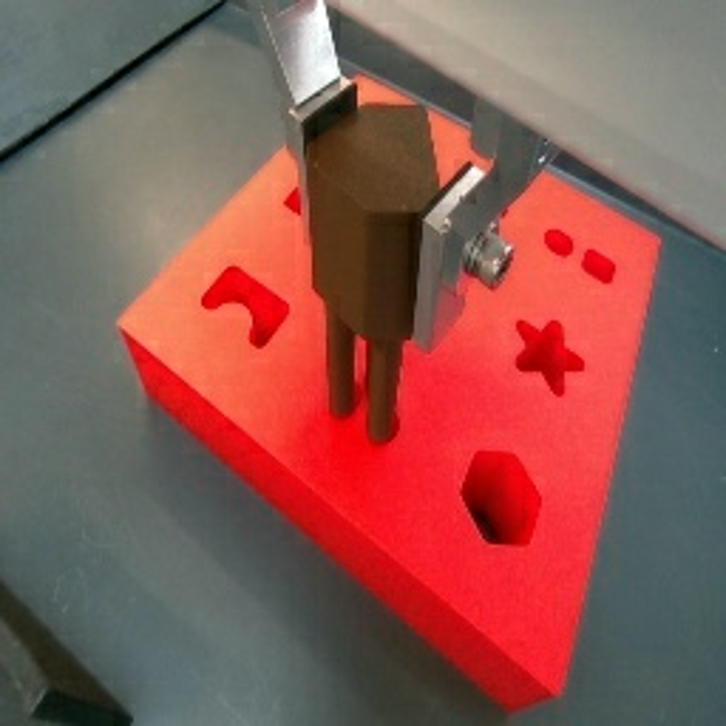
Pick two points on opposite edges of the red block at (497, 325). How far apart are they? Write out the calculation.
Real span ~ 23.9 cm
Edges: (312, 536), (603, 206)
Span in pixels = sqrt((603 - 312)**2 + (536 - 206)**2) = 440 px
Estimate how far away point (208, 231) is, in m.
0.25
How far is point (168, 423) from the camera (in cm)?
24.7
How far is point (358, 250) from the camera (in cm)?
12.5
